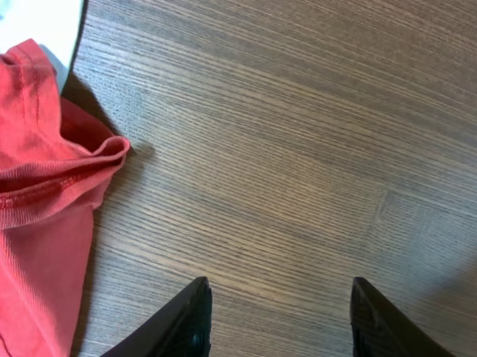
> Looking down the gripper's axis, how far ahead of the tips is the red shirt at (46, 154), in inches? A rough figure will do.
4 inches
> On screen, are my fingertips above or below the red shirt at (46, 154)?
below
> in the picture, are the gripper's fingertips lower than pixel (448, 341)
no
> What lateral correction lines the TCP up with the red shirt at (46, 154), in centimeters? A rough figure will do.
left: 13 centimeters
